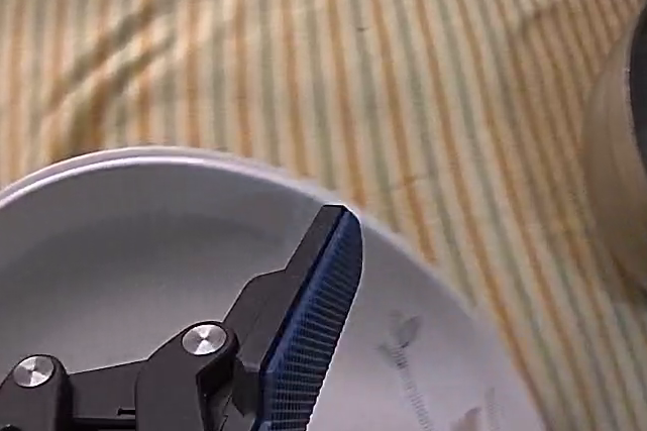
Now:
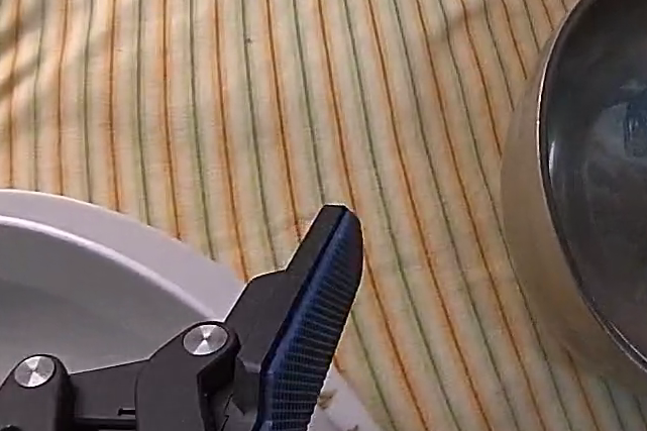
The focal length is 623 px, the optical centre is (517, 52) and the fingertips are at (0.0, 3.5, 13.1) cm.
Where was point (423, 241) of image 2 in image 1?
[513, 198]
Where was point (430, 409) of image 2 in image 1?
[522, 337]
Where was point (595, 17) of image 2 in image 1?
out of view
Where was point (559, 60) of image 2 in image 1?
[631, 47]
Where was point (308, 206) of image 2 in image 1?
[418, 168]
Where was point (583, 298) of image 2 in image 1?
out of view
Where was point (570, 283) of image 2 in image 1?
[642, 228]
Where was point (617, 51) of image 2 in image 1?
out of view
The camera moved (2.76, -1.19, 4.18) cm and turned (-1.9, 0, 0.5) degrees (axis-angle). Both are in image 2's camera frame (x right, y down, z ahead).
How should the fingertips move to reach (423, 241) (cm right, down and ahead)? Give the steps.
Match in image 1: (513, 198)
Lens distortion: small
Corrected for the turn = (513, 198) rotated by (1.9, 0, -0.5) degrees = (514, 176)
Disparity in x = 514 - 423 = 91 px
Pixels from centre = 514 - 517 = -3 px
Depth = (focal length * move right - pixels from centre * move ahead) / disparity = (623 * 2.76 - (-3) * 4.18) / 91 = (1719.48 - (-12.54)) / 91 = 1732.02 / 91 = 19.0 cm
Right of the camera: about -3.0 cm
Down from the camera: about 6.0 cm
From the fingertips = (right, down, depth) - fingertips = (-3.0, 6.0, 19.0) - (0.0, 3.5, 13.1) = (-3.0, 2.5, 5.9) cm
Between the fingers? no
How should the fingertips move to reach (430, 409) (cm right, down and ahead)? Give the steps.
Match in image 1: (522, 337)
Lens distortion: too large to triangulate
Depth by eye: about 15.8 cm
Right of the camera: about -2.5 cm
Down from the camera: about 10.3 cm
From the fingertips = (right, down, depth) - fingertips = (-2.5, 10.3, 15.8) - (0.0, 3.5, 13.1) = (-2.5, 6.8, 2.7) cm
Between the fingers? no
